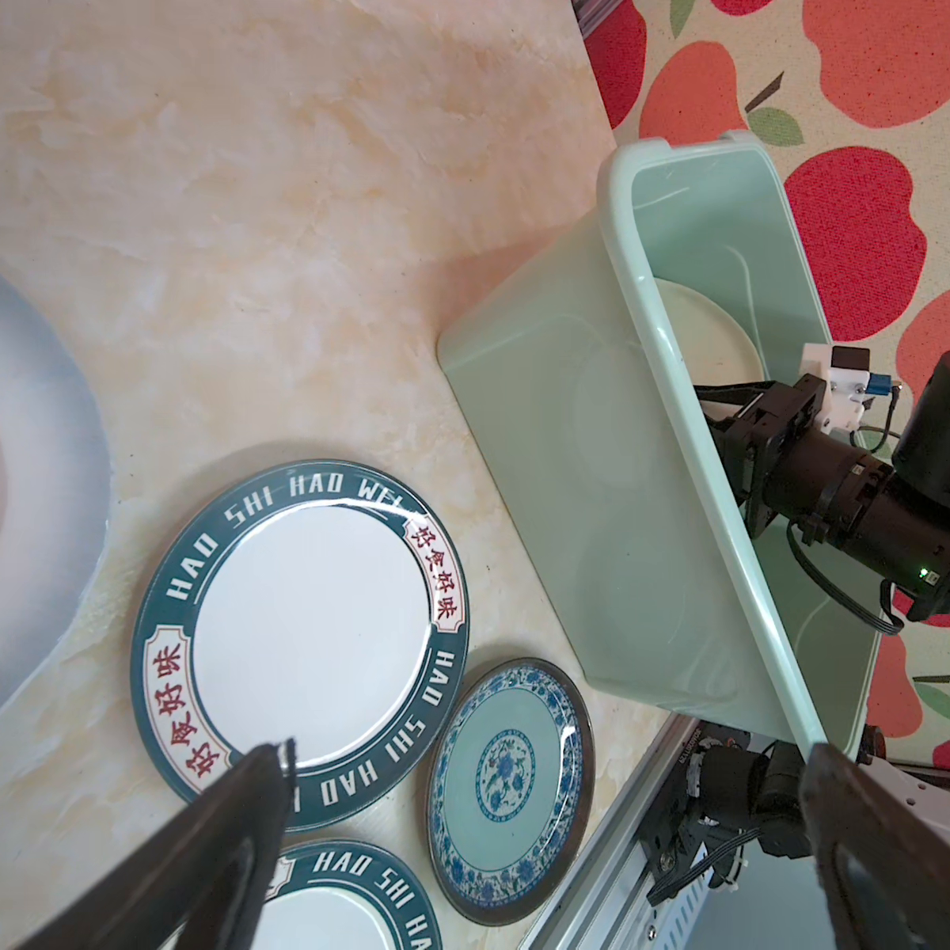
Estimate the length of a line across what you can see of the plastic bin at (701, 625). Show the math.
True span ≈ 30.0 cm
Edge pixels: (591, 212), (758, 731)
Span in the image = √((758 − 591)² + (731 − 212)²) = 545 px
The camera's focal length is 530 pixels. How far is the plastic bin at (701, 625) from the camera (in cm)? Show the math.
Depth = focal length × true span / span in the image = 530 × 30.0 / 545 = 29.2 cm
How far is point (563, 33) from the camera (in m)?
0.584
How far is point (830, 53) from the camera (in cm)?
53.3
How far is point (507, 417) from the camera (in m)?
0.372
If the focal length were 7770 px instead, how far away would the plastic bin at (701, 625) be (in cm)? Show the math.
Depth = focal length × true span / span in the image = 7770 × 30.0 / 545 = 427.7 cm
